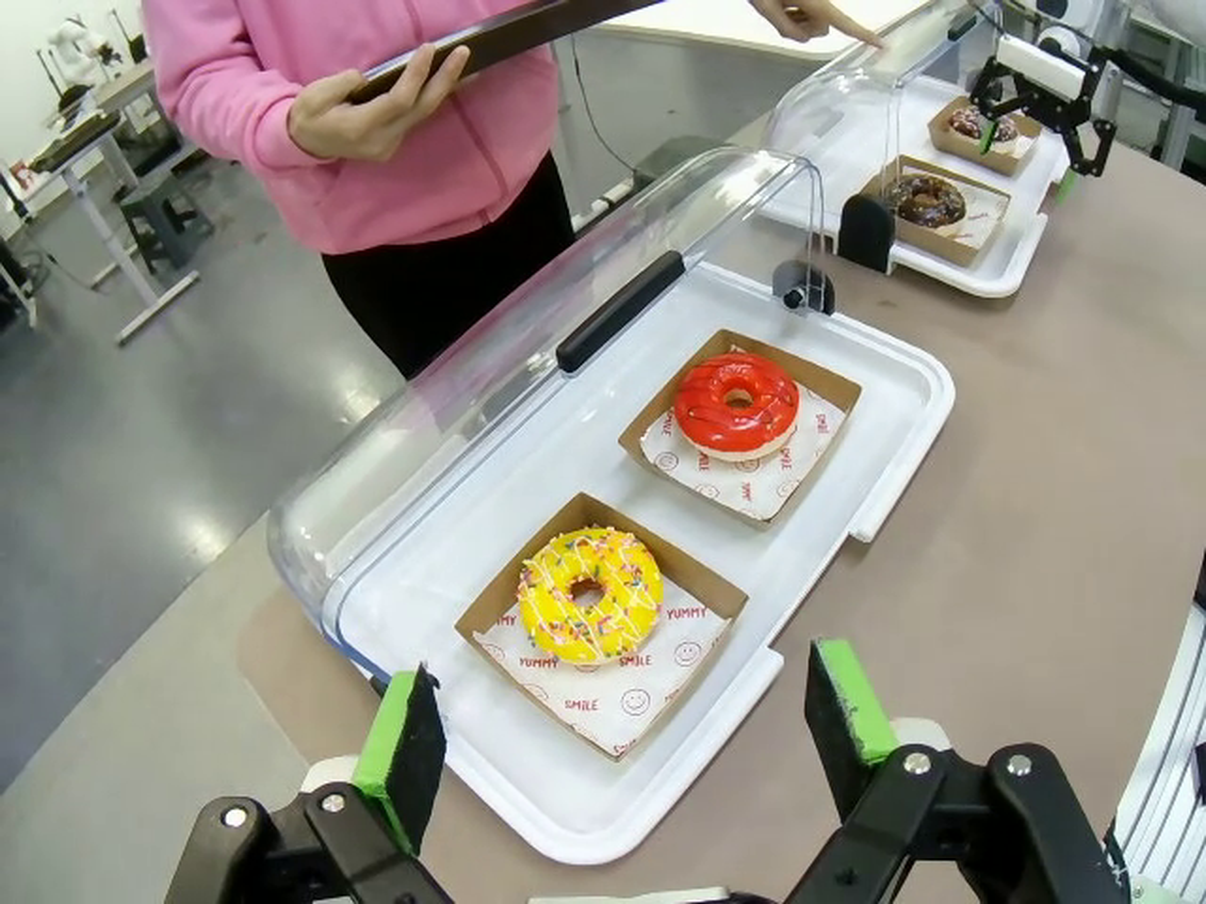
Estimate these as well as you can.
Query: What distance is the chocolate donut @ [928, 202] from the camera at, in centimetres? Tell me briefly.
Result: Measured from the camera, the chocolate donut @ [928, 202] is 62 centimetres away.
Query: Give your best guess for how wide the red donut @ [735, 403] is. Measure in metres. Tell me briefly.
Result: A grasp on the red donut @ [735, 403] requires a jaw opening of about 0.09 metres.
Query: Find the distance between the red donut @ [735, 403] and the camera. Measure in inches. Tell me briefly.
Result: Relative to the camera, the red donut @ [735, 403] sits at a depth of 20 inches.
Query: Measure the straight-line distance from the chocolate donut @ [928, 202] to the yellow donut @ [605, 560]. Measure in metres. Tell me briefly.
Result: As the crow flies, the chocolate donut @ [928, 202] to the yellow donut @ [605, 560] is 0.51 metres.
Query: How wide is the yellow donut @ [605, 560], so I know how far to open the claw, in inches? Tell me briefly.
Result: The width of the yellow donut @ [605, 560] is 4 inches.
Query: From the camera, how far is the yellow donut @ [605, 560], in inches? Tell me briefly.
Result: The camera is separated from the yellow donut @ [605, 560] by 17 inches.
